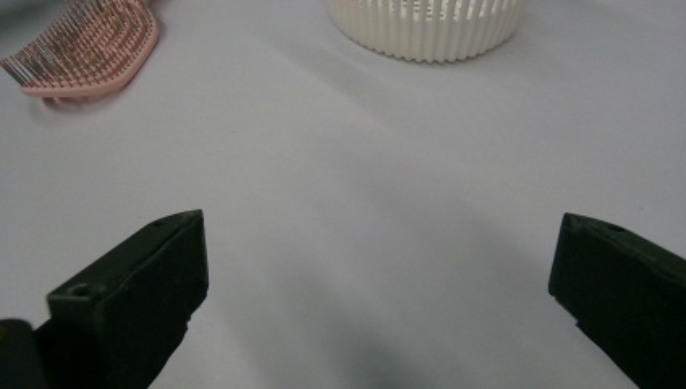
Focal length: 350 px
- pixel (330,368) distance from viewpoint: 13.9 centimetres
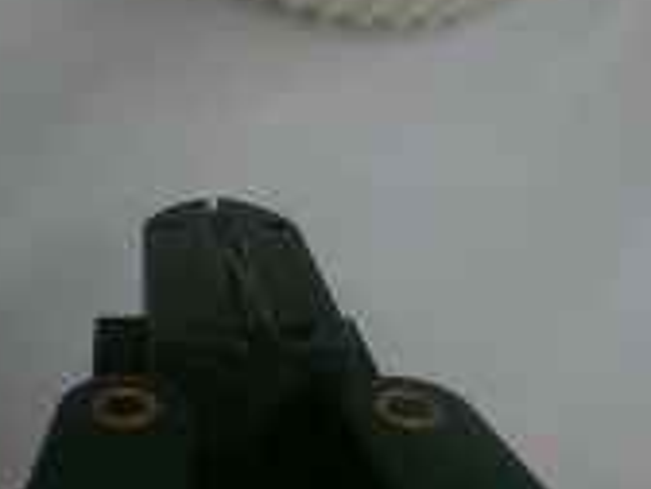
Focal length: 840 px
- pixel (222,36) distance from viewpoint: 17.7 centimetres
